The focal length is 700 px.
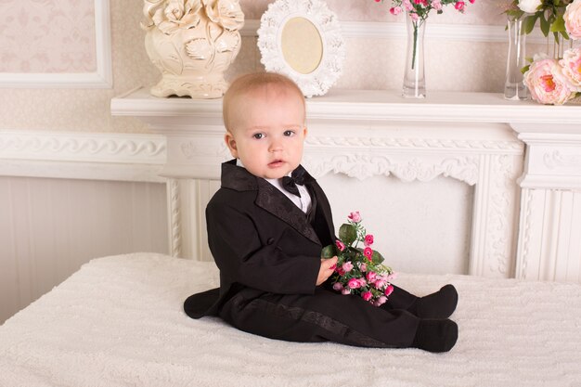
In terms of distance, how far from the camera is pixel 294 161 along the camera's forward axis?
1850 mm

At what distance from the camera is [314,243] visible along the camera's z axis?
1.87 metres

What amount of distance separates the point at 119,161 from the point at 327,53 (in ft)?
3.13

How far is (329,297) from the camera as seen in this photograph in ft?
5.79

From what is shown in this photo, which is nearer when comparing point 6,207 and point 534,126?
point 534,126

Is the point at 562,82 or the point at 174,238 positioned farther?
the point at 174,238

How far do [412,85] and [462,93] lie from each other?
239mm

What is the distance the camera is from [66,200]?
282 centimetres

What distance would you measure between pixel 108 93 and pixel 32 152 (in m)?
0.40

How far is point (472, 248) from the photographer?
2451 millimetres

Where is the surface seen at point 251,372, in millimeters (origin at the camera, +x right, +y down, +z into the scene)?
(-86, 399, 1551)

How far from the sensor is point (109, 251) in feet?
9.37

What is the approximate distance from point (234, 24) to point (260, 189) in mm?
685

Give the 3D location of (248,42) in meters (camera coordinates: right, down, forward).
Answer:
(-0.15, -0.54, 2.49)

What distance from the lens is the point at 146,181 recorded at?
2721 millimetres

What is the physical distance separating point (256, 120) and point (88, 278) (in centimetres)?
75

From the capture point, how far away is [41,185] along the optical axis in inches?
111

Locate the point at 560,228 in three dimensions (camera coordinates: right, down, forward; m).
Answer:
(0.92, 0.12, 2.37)

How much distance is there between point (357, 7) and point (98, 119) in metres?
1.07

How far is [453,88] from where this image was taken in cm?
247

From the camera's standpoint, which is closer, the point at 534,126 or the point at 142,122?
the point at 534,126
